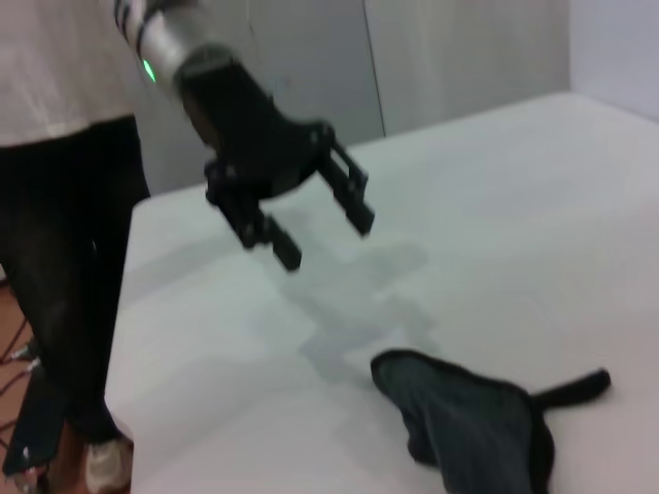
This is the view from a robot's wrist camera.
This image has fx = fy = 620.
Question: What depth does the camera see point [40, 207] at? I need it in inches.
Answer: About 44.0 inches

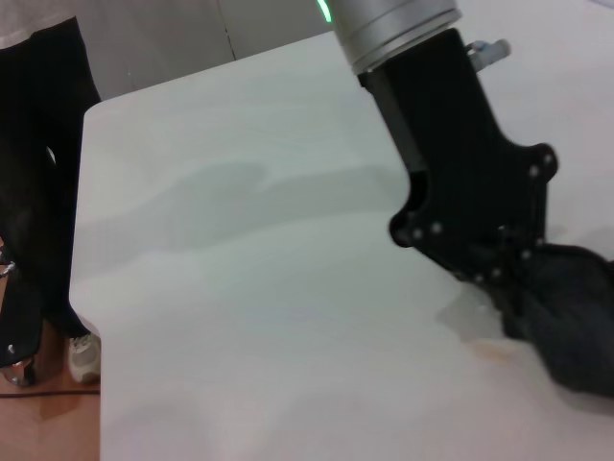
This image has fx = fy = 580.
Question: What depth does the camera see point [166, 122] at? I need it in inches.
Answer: About 24.8 inches

